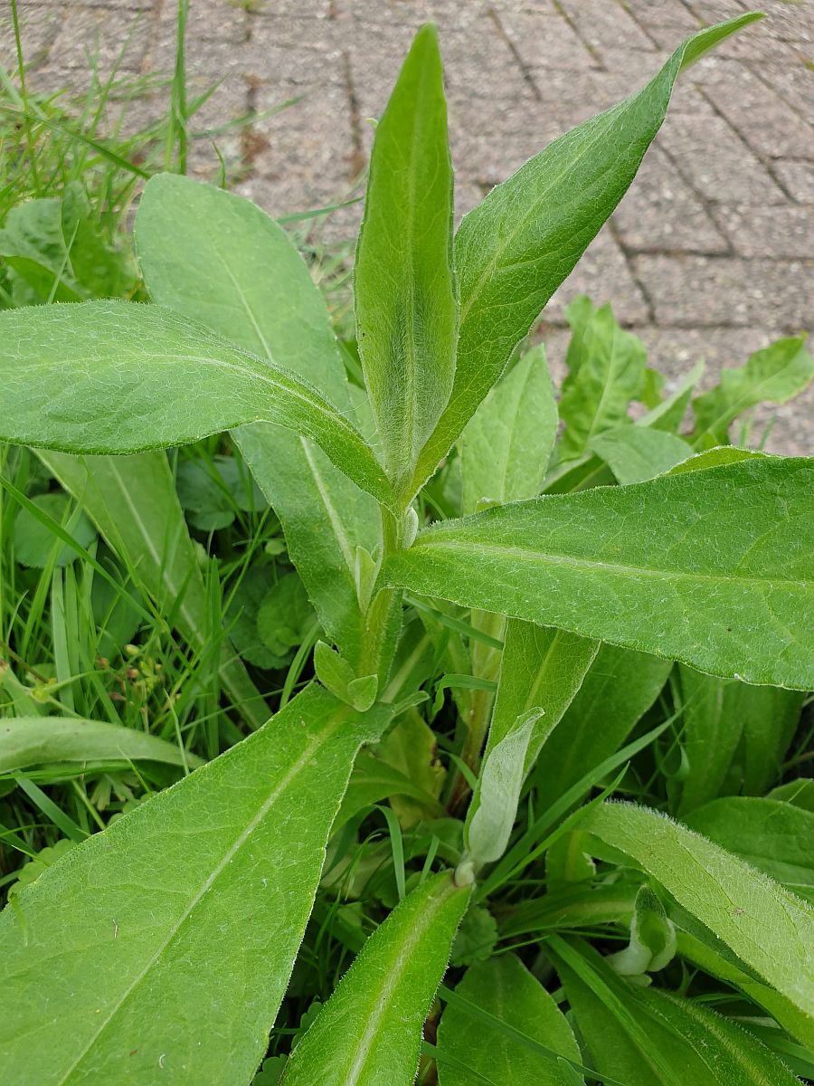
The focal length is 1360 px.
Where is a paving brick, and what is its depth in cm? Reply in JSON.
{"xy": [717, 161], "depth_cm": 133.3}
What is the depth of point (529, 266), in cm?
56.0
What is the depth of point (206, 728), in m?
0.676
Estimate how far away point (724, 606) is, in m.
0.513
